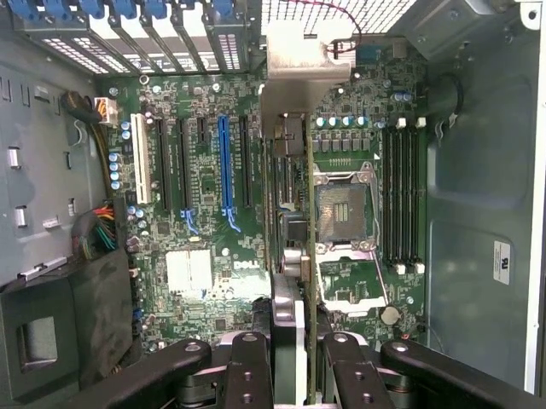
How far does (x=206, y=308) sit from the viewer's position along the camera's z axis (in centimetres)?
35.1

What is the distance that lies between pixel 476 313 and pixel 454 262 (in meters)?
0.050

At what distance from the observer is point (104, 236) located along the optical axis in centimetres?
30.4

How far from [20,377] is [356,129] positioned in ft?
1.084

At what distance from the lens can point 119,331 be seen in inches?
11.71

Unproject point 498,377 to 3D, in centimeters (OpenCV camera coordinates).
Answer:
(16.6, 12.4, 24.3)

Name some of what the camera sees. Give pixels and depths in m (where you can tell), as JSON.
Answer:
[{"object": "green motherboard", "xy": [205, 265], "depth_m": 0.340}, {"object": "gpu", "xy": [290, 212]}, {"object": "square metal-framed CPU socket", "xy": [345, 209], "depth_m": 0.346}]

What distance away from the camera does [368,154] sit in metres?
0.343

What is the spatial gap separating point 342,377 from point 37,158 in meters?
0.254

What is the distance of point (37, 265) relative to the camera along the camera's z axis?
0.229 m

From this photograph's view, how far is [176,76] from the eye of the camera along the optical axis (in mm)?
327

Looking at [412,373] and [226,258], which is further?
[226,258]

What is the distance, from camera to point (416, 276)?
0.358 m

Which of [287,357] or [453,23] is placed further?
[453,23]

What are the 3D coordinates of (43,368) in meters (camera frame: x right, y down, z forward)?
(-0.148, 0.104, 0.215)

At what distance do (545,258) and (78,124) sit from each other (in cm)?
36.0

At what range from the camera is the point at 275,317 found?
121 millimetres

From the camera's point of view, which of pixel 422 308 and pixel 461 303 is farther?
pixel 422 308
